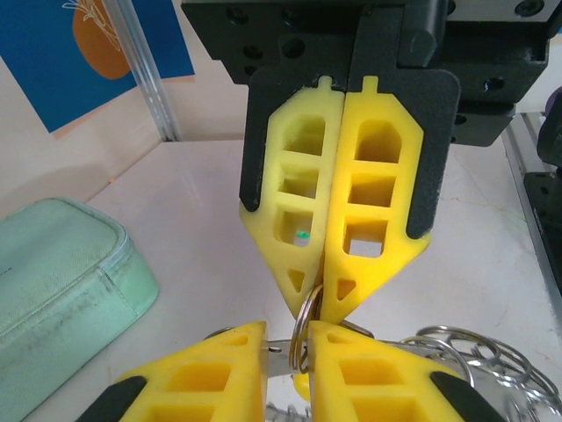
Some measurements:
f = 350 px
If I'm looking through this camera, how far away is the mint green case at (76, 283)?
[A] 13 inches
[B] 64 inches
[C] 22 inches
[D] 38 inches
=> [A]
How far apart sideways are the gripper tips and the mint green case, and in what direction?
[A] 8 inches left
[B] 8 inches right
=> [A]
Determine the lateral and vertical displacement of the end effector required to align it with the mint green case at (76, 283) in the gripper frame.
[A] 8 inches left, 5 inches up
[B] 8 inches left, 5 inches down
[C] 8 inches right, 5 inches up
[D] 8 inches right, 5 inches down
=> [B]
